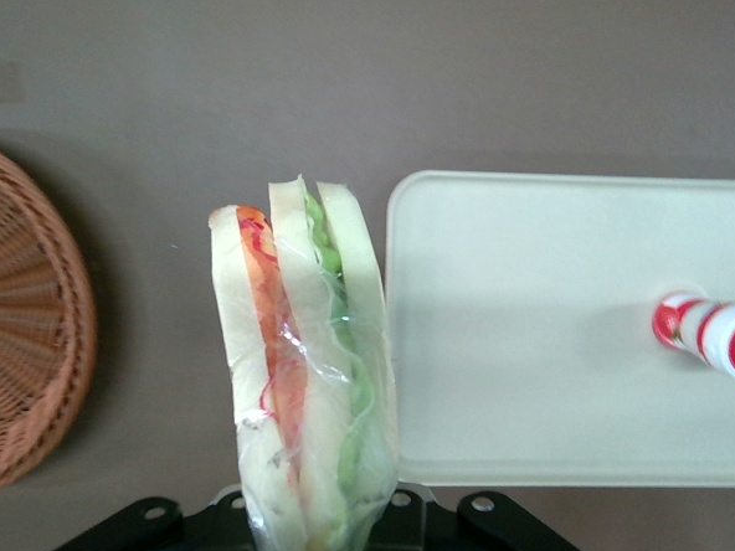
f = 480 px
[request] how much further is the surface at <698, 441> than the surface at <401, 528> from the cam
[reply] 32.5 centimeters
[request] how much further is the surface at <34, 362> than the surface at <335, 248> from the cam
[reply] 23.7 centimeters
[request] Calculate the distance from the surface at <34, 362> to the surface at <498, 358>.
[reply] 37.9 centimeters
[request] How far are the surface at <586, 31> and the surface at <401, 528> from each other?
[reply] 40.8 centimeters
[request] dist the surface at <335, 248> to the surface at <698, 441>?
[reply] 44.4 centimeters
[request] What's the distance from my viewpoint to the surface at <498, 358>?
[reply] 40.7 centimeters
[request] distance from camera to the surface at <365, 170>?
[reply] 38.7 centimeters
[request] Say whether the surface at <586, 31> is located less than 60 centimeters from the camera that shot this. (yes/no)
[reply] yes
